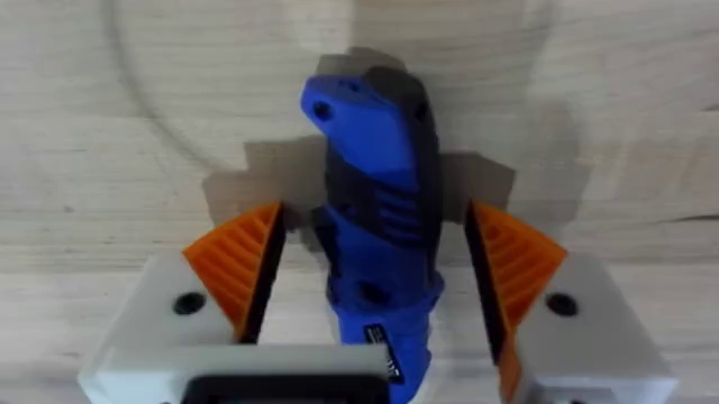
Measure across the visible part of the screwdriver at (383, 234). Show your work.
Physical span ≈ 5.2 cm
Edges: (317, 238), (440, 231)
Span in pixels = √((440 - 317)² + (238 - 231)²) = 123 px
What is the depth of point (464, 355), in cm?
27.5
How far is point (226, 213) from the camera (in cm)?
20.1
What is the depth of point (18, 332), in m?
0.25
